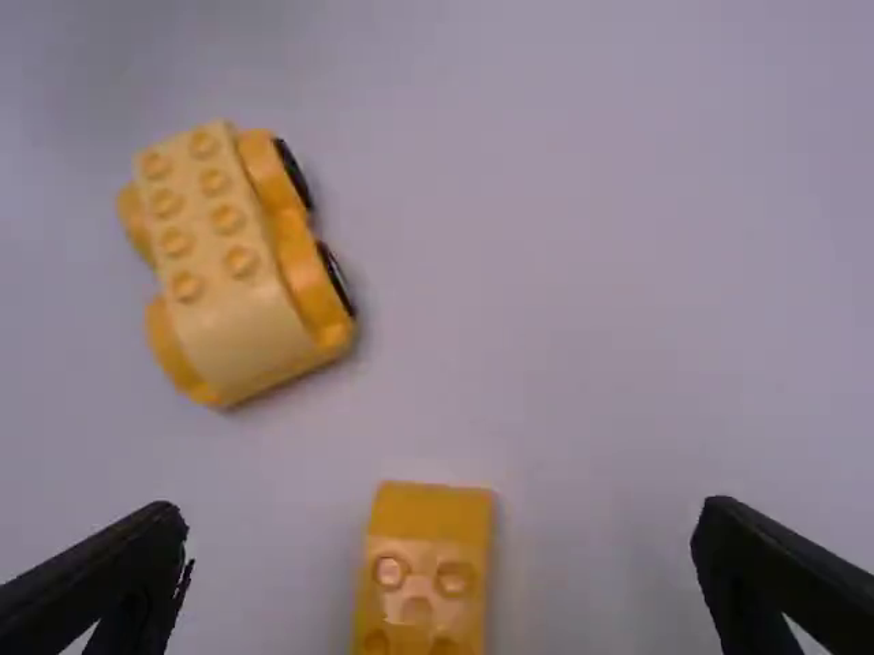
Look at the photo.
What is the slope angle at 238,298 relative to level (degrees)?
15 degrees.
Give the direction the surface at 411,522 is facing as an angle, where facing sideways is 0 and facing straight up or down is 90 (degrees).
64 degrees.
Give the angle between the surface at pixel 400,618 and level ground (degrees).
6 degrees.
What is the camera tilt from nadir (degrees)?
24 degrees.
